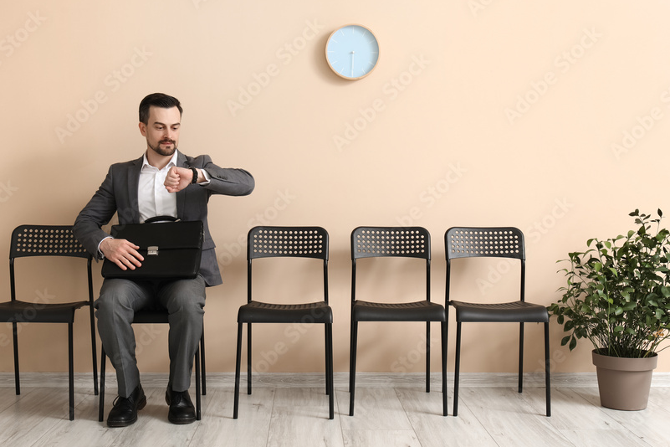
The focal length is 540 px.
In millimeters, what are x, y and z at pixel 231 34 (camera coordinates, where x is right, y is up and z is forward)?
(-562, 1019, 2915)

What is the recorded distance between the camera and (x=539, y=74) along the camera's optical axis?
300cm

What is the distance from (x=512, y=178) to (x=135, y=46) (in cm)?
218

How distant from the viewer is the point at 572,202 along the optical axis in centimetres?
302

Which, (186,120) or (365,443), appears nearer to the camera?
(365,443)

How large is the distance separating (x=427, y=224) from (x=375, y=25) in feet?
3.68

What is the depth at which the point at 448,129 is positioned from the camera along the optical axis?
298cm

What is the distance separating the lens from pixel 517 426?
2.33 meters

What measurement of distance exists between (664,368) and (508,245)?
46.0 inches

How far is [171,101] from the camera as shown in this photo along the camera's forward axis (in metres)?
2.53

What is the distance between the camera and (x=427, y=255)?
282cm

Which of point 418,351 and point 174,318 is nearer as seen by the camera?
point 174,318

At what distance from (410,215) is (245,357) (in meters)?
1.20

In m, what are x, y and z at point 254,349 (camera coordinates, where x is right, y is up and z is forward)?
(-0.44, -0.70, 2.94)

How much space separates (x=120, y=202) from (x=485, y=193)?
1.92m

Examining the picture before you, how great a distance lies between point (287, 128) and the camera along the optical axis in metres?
2.94

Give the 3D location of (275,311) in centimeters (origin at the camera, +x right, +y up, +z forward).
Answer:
(-27, -40, 240)

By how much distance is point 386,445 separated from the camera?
2.09 metres

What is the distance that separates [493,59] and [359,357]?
1800 millimetres

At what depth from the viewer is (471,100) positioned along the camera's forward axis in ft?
9.80
